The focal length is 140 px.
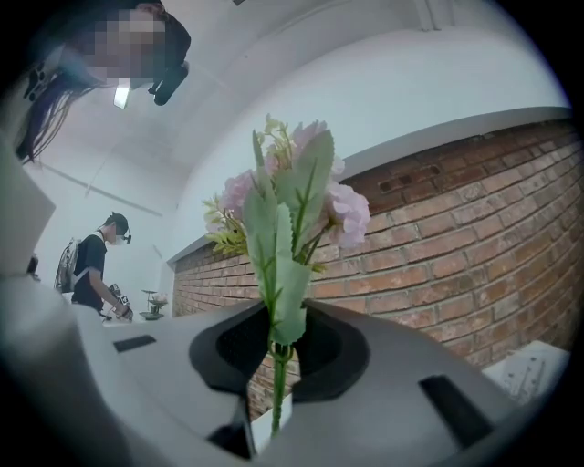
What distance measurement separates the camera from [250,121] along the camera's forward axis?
3.372 ft

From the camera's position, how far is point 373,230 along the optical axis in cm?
38.2

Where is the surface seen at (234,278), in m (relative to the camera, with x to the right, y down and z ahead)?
(-0.277, 0.252, 0.710)

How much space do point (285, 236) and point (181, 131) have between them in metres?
2.689

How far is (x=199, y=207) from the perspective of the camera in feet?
3.462

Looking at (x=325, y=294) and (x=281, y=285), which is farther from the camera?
(x=325, y=294)

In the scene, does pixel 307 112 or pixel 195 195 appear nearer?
pixel 307 112

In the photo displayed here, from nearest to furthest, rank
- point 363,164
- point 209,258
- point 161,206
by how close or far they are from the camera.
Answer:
1. point 363,164
2. point 209,258
3. point 161,206

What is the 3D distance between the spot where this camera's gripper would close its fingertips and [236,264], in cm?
69.1

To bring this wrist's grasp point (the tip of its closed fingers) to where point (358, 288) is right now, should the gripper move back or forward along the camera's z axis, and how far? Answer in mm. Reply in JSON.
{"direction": "forward", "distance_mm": 254}

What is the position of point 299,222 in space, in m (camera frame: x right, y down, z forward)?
(0.008, -0.006, 0.083)

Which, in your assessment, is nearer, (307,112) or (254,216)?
(254,216)

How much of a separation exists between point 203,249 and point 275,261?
1.225m

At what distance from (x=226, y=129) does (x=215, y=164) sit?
0.942 metres

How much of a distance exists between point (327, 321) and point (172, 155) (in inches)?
121.66

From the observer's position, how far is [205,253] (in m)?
1.034

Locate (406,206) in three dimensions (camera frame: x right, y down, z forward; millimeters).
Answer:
(366, -79, 336)

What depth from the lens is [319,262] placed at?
1.510 ft

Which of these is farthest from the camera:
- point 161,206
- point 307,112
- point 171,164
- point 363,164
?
point 171,164

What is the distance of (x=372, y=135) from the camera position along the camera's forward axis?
1.044 feet

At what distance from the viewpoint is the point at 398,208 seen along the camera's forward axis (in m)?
0.351

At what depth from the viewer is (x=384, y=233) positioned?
359 mm

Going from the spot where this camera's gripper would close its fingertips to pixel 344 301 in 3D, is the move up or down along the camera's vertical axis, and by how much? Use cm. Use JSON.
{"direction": "down", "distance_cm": 15.4}

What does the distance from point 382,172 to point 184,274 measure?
5.855 feet

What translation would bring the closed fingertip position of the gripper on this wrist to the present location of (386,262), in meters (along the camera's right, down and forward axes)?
(0.292, 0.031, 0.229)

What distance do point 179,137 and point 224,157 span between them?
1.537m

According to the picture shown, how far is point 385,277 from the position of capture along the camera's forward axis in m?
0.325
